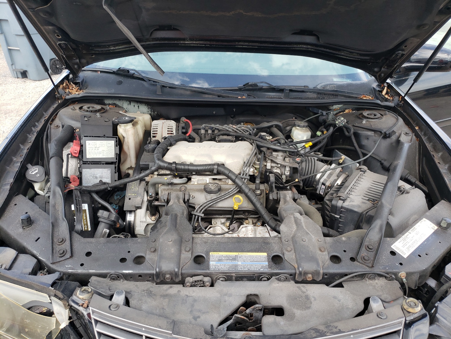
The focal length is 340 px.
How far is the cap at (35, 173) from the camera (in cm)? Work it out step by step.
Endpoints: (25, 173), (45, 173)
Actual size ≈ 6.7 cm
Size in the image = 45 - 25 = 20 px
Distance = focal length × actual size / size in the image = 340 × 6.7 / 20 = 113.9 cm
